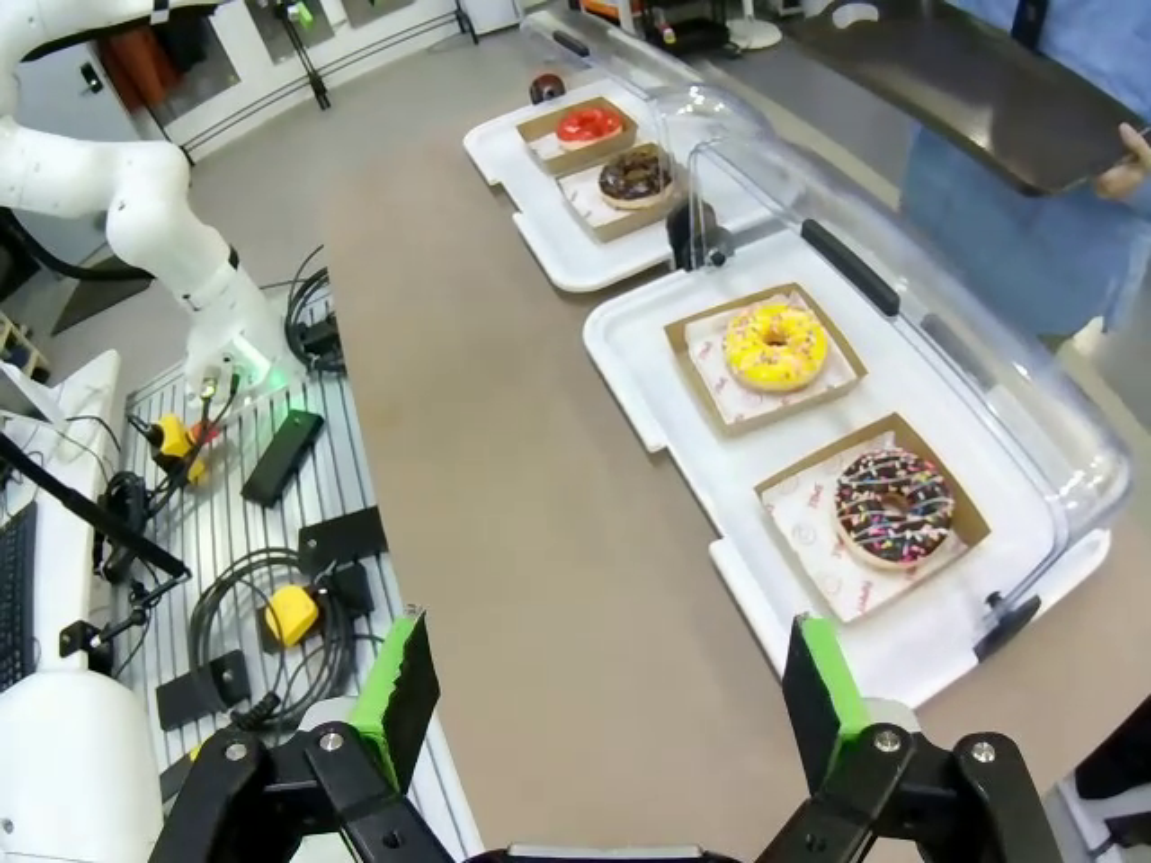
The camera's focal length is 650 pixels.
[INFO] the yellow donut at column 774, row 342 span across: 92 millimetres
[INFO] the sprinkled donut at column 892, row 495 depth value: 439 millimetres
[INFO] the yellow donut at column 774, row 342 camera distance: 579 millimetres
